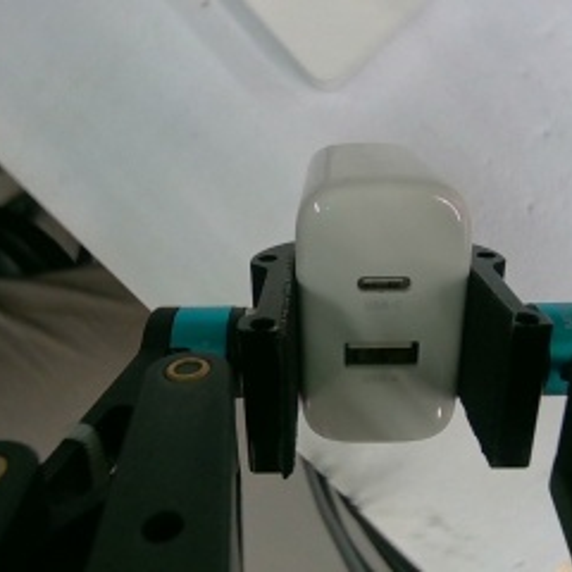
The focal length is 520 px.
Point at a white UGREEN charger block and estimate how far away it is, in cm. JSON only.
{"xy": [382, 251], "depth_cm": 9.5}
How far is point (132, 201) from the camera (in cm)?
24.6
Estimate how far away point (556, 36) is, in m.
0.222
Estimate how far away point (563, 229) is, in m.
0.241
